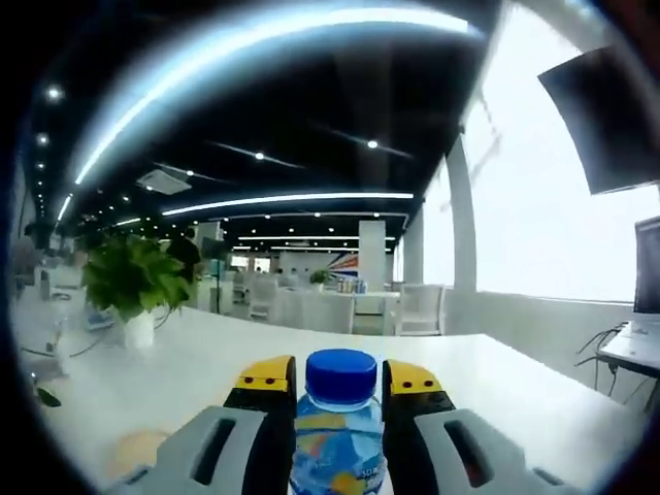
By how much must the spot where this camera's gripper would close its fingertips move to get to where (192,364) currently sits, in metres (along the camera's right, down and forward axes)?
(-0.393, 0.233, 0.292)

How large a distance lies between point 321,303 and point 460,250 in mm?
1860

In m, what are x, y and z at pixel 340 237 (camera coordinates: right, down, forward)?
(0.046, -0.383, 5.119)

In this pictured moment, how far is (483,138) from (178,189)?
457.5cm

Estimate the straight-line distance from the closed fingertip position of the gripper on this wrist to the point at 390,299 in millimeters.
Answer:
2879

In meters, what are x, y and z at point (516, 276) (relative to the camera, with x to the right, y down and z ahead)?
(1.190, 0.154, 1.103)

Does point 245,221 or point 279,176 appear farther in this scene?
point 245,221

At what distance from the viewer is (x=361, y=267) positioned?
4.87 metres

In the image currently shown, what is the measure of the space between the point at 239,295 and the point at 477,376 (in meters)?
4.97

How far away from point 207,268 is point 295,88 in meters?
3.30

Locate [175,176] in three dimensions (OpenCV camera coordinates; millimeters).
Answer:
(-2914, -1380, 2912)

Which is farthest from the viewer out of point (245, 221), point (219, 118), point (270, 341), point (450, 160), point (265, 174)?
point (245, 221)

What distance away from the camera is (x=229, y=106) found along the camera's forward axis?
1.91m

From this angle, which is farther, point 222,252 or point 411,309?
point 222,252

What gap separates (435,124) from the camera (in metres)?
2.31

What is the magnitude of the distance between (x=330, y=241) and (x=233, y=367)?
4683 millimetres

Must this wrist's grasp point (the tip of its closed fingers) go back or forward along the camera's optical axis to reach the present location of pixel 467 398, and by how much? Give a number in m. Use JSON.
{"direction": "forward", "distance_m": 0.190}

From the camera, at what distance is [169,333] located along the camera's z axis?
1.935ft

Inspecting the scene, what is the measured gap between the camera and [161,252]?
17.58 inches

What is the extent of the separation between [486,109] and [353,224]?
4.15 metres

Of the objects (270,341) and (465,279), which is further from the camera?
(465,279)

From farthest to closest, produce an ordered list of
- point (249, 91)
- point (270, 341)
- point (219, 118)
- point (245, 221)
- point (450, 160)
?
point (245, 221)
point (450, 160)
point (219, 118)
point (249, 91)
point (270, 341)

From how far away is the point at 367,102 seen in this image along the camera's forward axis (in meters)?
2.06

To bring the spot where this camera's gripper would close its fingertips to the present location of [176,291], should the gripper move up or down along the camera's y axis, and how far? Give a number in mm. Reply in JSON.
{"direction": "down", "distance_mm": 48}

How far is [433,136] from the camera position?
254.4cm

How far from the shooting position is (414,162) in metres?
3.15

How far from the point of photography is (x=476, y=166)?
1.72 meters
